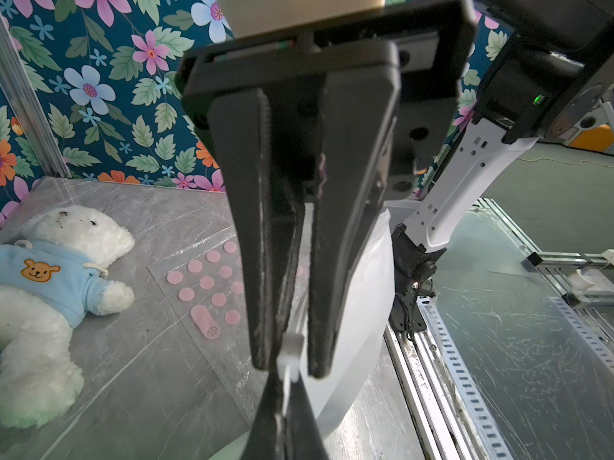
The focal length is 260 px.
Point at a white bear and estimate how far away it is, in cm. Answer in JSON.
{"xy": [21, 309], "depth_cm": 31.9}
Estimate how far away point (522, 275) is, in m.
0.66
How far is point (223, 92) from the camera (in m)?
0.08
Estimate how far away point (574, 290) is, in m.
0.62
